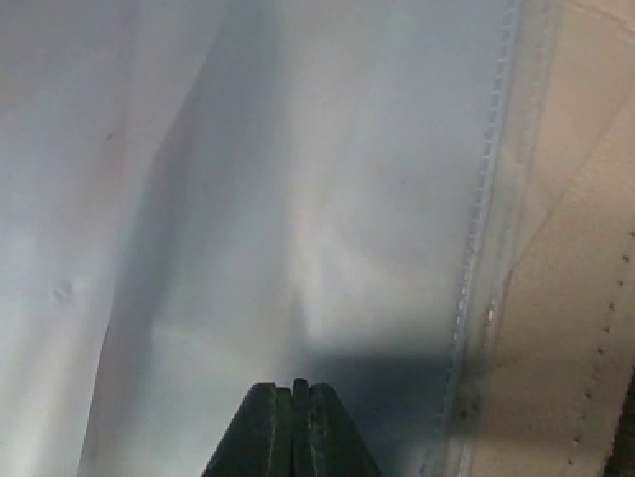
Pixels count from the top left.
[request] Could you estimate how far the spot at pixel (500, 259) is from the camera?
A: 30 mm B: 18 mm C: 85 mm D: 51 mm
[reply] C
[request] Could you estimate how far the spot at pixel (99, 15) is from the camera?
A: 201 mm B: 108 mm C: 58 mm D: 376 mm
[reply] B
[request] Could you estimate how far the spot at pixel (468, 242) is from the camera?
A: 27 mm B: 86 mm C: 59 mm D: 40 mm
[reply] B
[request] Could you estimate how far the spot at pixel (537, 189) is from the camera?
A: 176 mm B: 83 mm
[reply] B
[request] Could you estimate how far the spot at pixel (28, 231) is from the camera?
A: 112 mm B: 59 mm
[reply] A
